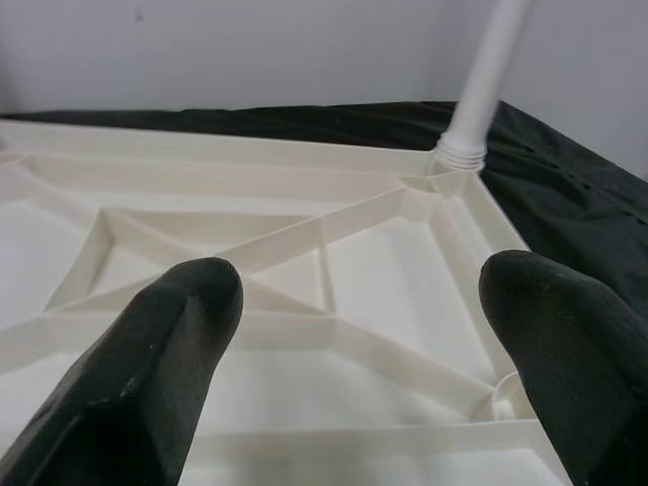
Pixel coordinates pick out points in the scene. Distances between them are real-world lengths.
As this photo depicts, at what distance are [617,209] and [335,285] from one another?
36.8 cm

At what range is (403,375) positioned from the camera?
9.60 inches

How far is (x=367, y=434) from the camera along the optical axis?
19.8 centimetres

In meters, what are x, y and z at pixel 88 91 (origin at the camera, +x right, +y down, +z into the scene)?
(-0.264, -0.168, 0.447)

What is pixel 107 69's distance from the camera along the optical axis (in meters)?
0.442

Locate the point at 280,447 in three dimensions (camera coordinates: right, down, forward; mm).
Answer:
(-22, 95, 192)

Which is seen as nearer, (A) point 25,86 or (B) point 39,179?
(B) point 39,179

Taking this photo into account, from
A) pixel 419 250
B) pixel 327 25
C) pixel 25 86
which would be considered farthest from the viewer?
pixel 327 25

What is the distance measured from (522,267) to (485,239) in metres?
0.302

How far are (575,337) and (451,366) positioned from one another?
8.01 inches

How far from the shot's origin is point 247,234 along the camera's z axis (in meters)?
0.317

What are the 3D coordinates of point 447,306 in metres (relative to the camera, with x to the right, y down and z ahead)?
(0.088, 0.046, 0.304)

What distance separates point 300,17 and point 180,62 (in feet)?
0.495

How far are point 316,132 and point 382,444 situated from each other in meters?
0.389

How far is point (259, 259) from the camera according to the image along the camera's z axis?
30.1 cm

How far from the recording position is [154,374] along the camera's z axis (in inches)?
2.32

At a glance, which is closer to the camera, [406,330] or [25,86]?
[406,330]

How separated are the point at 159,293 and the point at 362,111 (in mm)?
546

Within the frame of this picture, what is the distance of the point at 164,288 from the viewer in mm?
74

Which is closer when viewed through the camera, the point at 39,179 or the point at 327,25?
the point at 39,179

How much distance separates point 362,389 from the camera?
0.772 ft

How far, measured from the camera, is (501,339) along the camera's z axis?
9.5 centimetres

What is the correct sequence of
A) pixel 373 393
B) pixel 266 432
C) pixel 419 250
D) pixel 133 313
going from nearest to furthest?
pixel 133 313 < pixel 266 432 < pixel 373 393 < pixel 419 250
